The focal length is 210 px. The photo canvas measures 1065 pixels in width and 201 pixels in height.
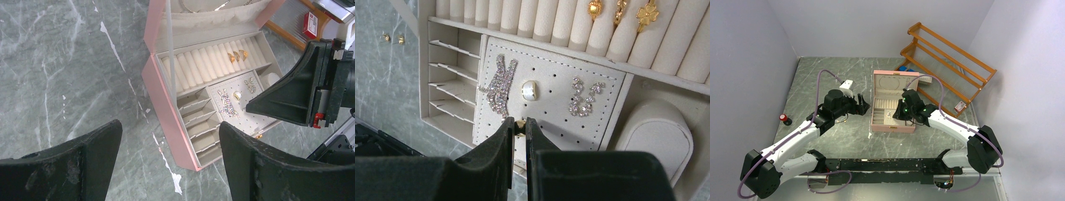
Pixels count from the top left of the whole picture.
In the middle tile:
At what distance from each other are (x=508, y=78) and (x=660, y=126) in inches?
4.08

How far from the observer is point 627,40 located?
122mm

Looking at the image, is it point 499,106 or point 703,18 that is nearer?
point 703,18

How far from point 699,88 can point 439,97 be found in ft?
0.689

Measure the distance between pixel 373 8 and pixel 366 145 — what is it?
0.274m

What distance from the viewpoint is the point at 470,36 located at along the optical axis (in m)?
0.203

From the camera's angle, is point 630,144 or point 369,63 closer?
point 630,144

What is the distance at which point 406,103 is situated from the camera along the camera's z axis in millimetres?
365

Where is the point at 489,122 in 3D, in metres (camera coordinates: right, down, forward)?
(-0.037, 0.018, 0.174)

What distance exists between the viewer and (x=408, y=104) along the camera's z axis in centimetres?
36.2

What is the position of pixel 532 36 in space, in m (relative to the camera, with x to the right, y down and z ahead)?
(0.000, -0.047, 0.150)

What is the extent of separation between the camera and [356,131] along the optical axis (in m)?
0.470

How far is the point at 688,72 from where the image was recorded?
113 mm

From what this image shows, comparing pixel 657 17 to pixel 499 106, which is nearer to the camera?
pixel 657 17

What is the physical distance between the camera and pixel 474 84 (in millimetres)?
216

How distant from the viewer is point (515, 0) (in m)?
0.146

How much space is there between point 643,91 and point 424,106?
0.650 ft
